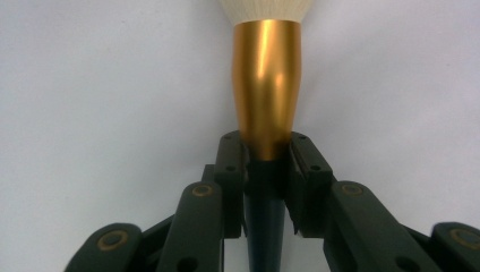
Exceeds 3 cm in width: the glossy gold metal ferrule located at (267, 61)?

nope

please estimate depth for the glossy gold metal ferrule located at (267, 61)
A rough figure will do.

0.07 m

